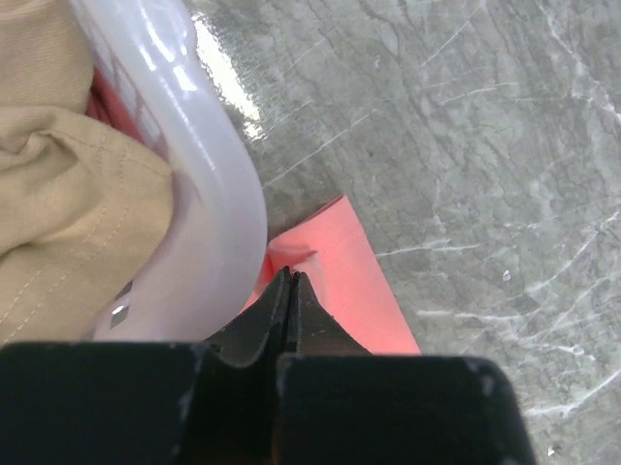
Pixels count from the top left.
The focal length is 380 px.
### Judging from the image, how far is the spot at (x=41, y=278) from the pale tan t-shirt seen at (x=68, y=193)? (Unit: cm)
2.7 cm

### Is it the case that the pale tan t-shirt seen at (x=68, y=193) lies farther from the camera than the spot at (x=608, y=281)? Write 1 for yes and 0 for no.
0

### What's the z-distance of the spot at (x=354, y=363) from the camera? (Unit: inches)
1.3 in

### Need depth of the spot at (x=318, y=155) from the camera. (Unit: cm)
19.9 cm

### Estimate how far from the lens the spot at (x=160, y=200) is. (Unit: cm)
11.6 cm

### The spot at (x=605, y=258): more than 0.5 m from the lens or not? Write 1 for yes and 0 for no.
0

